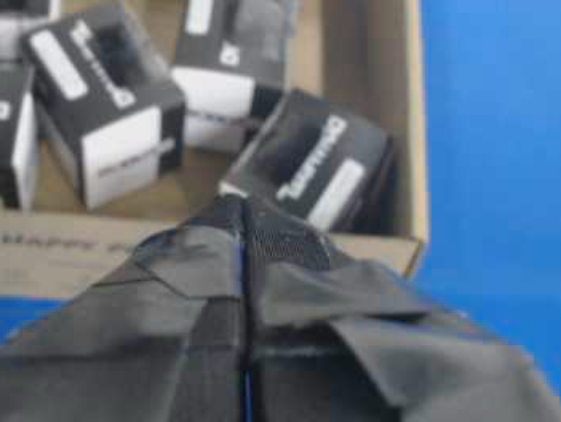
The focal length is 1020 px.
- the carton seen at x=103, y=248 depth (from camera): 37.8 cm
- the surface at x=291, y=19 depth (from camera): 43.1 cm
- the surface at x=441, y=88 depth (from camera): 50.2 cm
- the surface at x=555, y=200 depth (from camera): 47.4 cm
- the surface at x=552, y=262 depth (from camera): 45.6 cm
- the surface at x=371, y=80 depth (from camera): 48.8 cm
